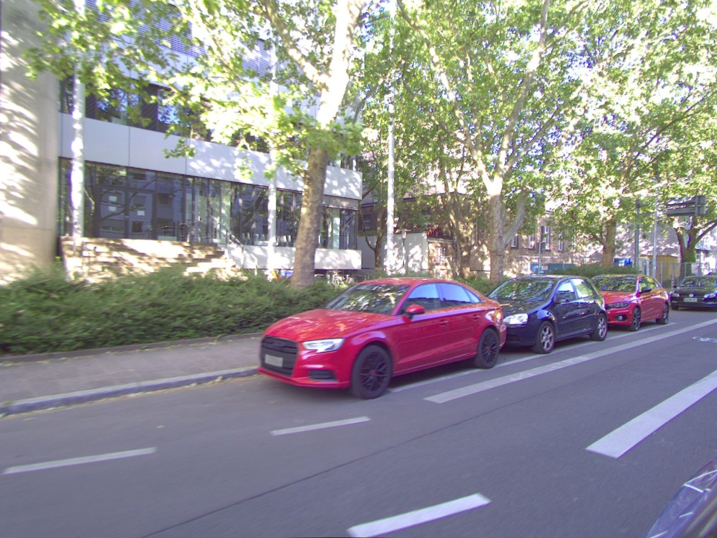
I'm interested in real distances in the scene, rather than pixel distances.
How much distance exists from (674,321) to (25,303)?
54.7ft

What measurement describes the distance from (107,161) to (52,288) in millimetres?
12573

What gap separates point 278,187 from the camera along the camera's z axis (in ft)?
78.9

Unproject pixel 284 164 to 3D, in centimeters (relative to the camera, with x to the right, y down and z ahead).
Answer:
(-150, -204, 890)

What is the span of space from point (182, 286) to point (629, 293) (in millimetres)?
11246

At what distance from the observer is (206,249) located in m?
16.5

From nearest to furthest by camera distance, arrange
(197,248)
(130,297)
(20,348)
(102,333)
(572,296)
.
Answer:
(20,348) < (102,333) < (130,297) < (572,296) < (197,248)

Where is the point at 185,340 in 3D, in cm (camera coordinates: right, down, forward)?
(-312, 122, 789)

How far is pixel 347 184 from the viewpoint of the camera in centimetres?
2716

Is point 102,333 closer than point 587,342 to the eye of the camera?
Yes

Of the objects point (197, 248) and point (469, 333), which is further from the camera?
point (197, 248)

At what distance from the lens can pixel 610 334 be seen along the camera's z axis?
11.1 m

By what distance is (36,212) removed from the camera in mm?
13099

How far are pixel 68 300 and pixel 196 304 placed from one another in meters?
2.13

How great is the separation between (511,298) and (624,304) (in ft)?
15.4

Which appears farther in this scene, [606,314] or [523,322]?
[606,314]

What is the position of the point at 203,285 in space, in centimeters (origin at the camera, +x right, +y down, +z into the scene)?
(-329, 35, 934)

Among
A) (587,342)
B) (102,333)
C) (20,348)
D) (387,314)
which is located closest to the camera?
(387,314)

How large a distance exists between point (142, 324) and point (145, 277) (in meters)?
1.72

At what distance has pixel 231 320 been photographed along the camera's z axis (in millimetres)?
8633

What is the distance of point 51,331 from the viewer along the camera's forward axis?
671cm

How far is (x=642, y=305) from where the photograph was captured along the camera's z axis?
12346 mm

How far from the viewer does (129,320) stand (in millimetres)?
7396
